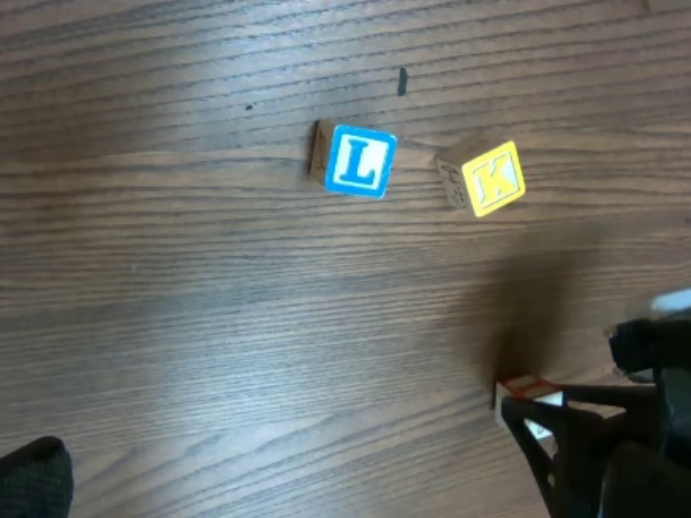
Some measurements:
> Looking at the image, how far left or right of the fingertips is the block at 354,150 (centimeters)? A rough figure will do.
right by 1
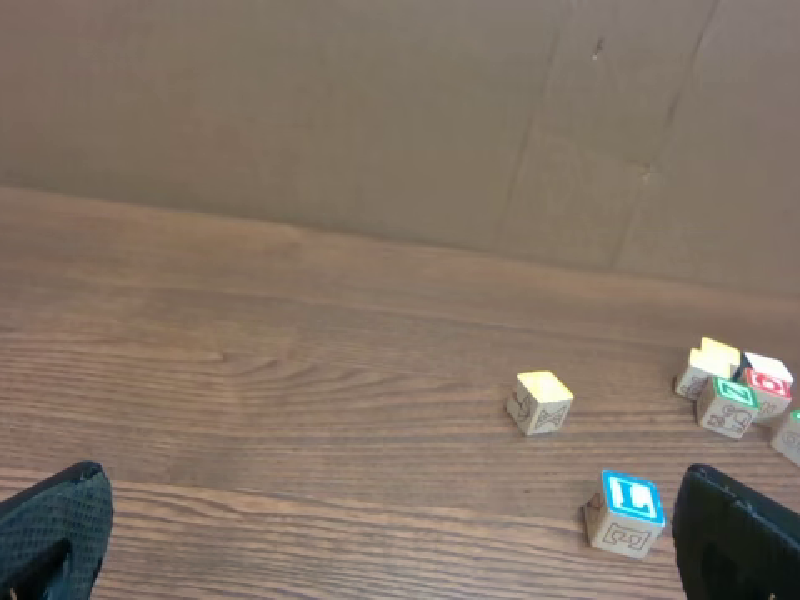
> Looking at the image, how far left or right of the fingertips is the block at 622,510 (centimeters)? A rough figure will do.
right by 13
